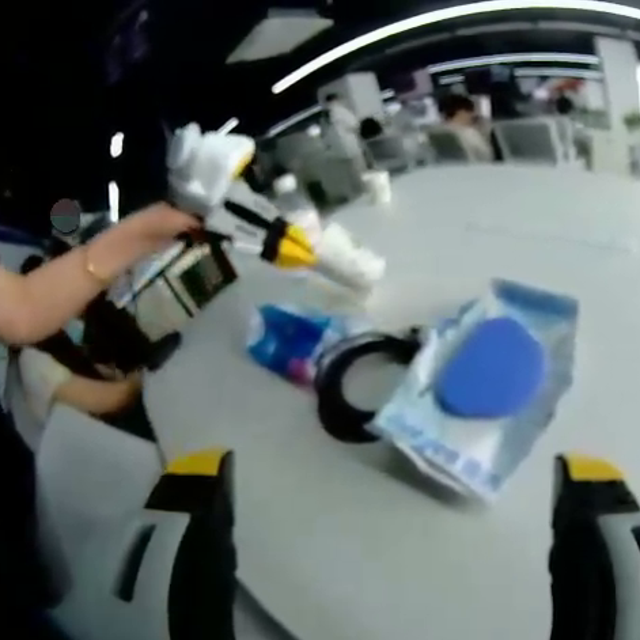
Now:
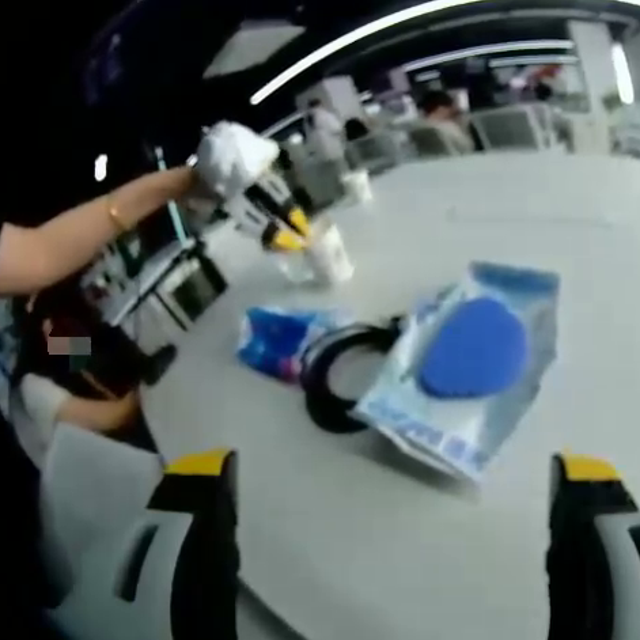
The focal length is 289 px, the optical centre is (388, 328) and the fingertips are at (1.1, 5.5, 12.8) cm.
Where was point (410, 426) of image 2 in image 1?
[427, 444]
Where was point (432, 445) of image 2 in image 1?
[449, 464]
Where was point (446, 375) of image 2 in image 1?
[464, 394]
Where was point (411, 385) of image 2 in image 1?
[428, 401]
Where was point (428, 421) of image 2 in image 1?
[445, 440]
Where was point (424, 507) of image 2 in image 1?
[436, 525]
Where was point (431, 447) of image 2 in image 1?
[448, 467]
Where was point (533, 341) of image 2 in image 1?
[551, 366]
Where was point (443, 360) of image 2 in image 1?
[462, 378]
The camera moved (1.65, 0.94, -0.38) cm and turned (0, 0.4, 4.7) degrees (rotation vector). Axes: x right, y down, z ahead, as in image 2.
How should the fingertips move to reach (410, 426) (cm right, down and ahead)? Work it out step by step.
Same point in image 1: (427, 444)
Lens distortion: too large to triangulate
Depth by eye: about 18.1 cm
Right of the camera: about 1.4 cm
Down from the camera: about 6.4 cm
From the fingertips = (right, down, depth) - fingertips = (1.4, 6.4, 18.1) - (1.1, 5.5, 12.8) = (0.3, 0.9, 5.3) cm
Between the fingers? no
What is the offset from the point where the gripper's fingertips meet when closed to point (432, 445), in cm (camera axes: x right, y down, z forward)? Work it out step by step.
Same point in image 1: (449, 464)
Lens distortion: too large to triangulate
Depth by eye: about 16.9 cm
Right of the camera: about 2.8 cm
Down from the camera: about 7.3 cm
From the fingertips = (right, down, depth) - fingertips = (2.8, 7.3, 16.9) - (1.1, 5.5, 12.8) = (1.7, 1.8, 4.1) cm
Between the fingers? no
